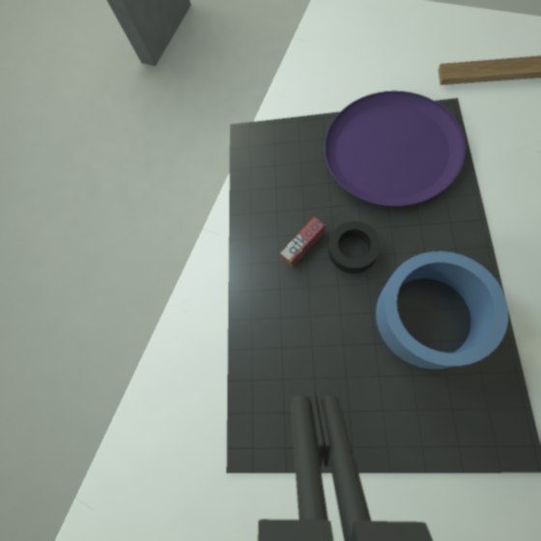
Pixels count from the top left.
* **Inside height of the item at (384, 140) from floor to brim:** 0.9 cm
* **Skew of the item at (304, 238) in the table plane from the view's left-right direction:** 47 degrees
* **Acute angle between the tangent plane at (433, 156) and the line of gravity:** 90 degrees
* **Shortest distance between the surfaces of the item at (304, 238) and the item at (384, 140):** 4.7 cm
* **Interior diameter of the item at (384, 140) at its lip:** 14.5 cm
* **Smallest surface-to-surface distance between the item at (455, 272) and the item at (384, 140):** 6.5 cm
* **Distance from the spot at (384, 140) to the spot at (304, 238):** 15.2 cm
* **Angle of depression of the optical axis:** 70 degrees
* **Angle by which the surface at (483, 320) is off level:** 90 degrees
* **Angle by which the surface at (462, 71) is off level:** 0 degrees
